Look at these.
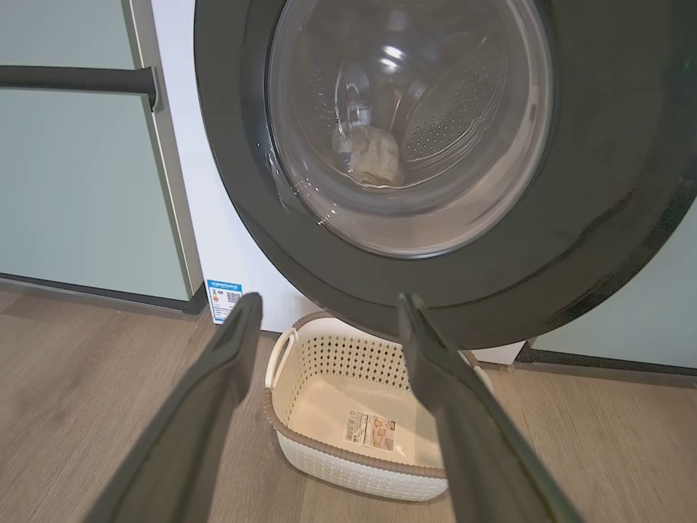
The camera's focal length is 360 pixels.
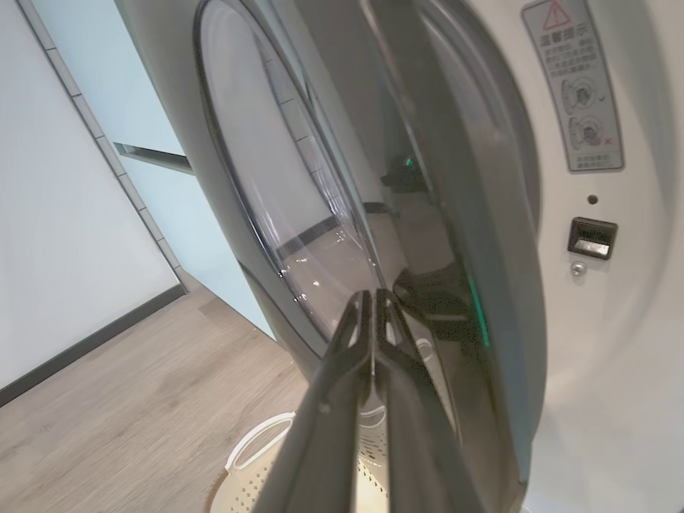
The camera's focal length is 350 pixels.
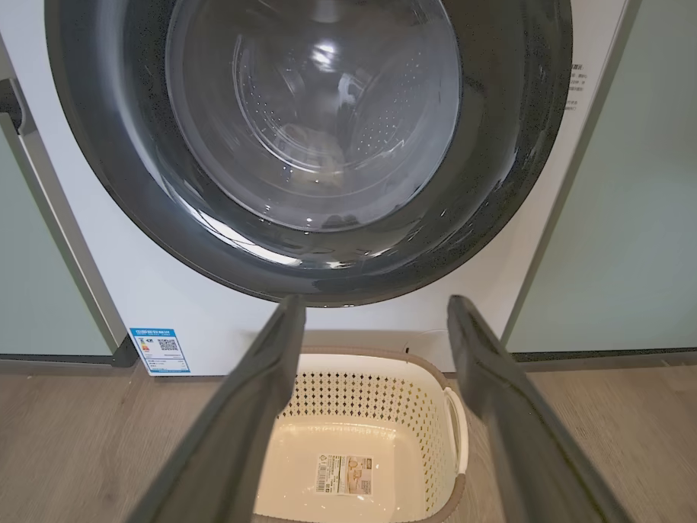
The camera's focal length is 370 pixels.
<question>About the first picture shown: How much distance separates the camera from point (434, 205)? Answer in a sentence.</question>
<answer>It's roughly 0.520 m from the lens.</answer>
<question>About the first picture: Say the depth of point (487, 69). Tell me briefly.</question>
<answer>Close to 0.406 m.</answer>
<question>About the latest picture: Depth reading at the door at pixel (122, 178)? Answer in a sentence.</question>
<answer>It's about 0.407 m away.</answer>
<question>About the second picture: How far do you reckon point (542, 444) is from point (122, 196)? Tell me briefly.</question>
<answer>About 1.197 m.</answer>
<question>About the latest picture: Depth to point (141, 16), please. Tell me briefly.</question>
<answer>Roughly 0.337 m.</answer>
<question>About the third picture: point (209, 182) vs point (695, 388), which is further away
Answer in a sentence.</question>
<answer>Point (695, 388) is further away.</answer>
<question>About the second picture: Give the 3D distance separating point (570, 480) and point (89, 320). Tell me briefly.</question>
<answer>~1.267 m</answer>
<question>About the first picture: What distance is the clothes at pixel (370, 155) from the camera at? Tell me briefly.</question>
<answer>0.498 m or so.</answer>
